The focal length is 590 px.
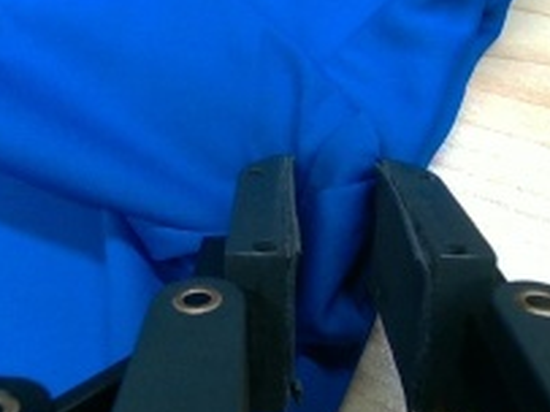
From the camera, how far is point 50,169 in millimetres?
102

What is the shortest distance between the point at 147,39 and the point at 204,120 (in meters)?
0.022

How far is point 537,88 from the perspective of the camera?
0.137 metres

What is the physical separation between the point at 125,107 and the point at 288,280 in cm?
5.2

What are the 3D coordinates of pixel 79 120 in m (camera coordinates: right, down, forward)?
(-0.035, -0.016, 0.106)

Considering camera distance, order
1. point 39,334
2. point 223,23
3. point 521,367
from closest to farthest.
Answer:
point 521,367, point 39,334, point 223,23

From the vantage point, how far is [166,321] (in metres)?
0.067

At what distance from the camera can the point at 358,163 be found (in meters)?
0.102

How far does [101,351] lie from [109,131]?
0.038m

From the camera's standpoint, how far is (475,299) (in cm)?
7.3

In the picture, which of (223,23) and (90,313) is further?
(223,23)

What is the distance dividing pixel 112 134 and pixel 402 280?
5.7cm

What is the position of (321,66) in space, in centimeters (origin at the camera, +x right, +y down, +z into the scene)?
(1.0, -2.9, 12.0)

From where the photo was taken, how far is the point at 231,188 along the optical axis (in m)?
0.103

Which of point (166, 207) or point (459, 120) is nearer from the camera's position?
point (166, 207)

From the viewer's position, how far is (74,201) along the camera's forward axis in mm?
104

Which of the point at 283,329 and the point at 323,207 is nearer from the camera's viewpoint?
the point at 283,329

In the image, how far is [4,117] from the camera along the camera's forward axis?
0.348 feet

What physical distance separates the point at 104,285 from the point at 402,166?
0.173ft

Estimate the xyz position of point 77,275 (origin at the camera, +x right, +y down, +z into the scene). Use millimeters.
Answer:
(-33, 11, 98)

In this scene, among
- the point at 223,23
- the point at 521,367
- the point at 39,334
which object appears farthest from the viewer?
the point at 223,23

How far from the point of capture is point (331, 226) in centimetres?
9.8
